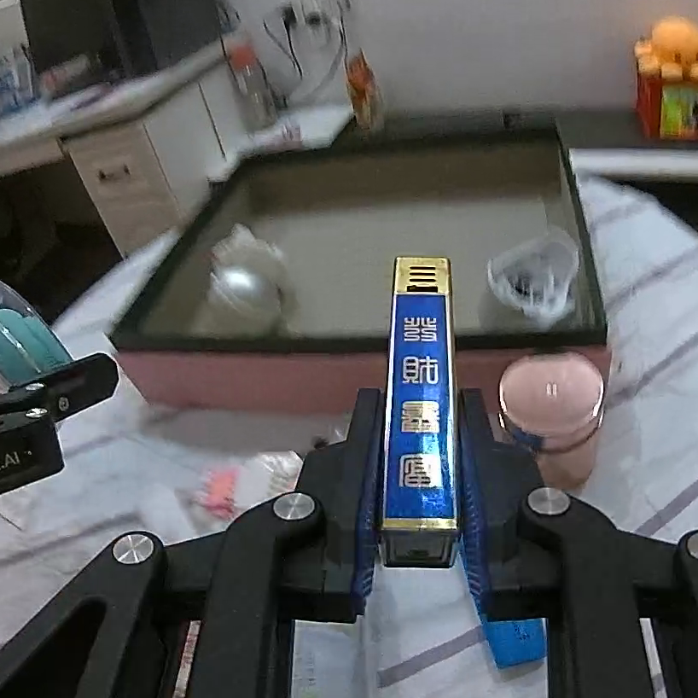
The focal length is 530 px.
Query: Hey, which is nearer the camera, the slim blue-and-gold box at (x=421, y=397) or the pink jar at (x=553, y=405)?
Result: The slim blue-and-gold box.
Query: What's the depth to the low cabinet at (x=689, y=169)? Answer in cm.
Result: 101.6 centimeters.
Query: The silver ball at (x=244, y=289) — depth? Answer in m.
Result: 0.319 meters.
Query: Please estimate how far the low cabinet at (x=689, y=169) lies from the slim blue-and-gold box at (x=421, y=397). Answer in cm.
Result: 111.5 centimeters.
